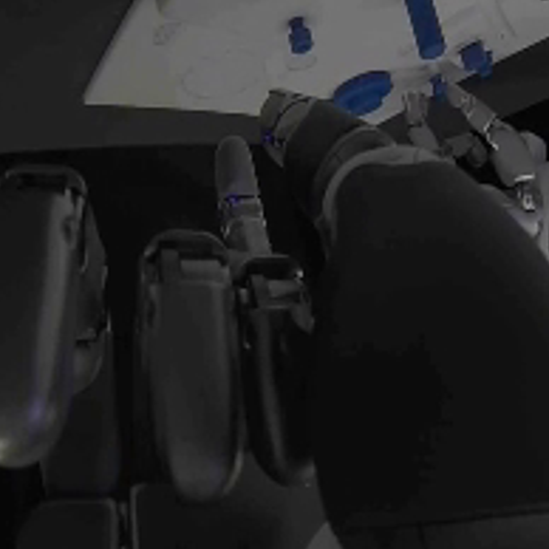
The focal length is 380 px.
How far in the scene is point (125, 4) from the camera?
16.7 centimetres

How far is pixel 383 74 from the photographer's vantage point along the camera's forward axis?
1.045 feet

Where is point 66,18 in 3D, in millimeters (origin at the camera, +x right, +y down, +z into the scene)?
(-109, -100, 162)

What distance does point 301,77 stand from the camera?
0.960 ft

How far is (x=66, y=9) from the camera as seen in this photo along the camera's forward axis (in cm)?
15.6

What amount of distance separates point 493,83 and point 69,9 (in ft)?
1.633

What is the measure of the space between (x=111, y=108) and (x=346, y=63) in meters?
0.187

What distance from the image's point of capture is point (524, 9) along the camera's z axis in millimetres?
237

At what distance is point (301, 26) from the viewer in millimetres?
186

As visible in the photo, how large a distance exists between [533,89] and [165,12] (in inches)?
24.33

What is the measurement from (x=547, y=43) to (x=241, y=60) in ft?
1.202

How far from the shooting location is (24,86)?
19.9 cm

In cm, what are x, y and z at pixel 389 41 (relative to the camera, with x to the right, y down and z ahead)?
(8.8, -14.6, 26.5)

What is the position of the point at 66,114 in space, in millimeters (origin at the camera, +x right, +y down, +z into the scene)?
(-154, -88, 248)

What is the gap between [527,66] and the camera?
39.7cm

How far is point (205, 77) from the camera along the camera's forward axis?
0.252 meters

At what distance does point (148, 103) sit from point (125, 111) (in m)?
0.024
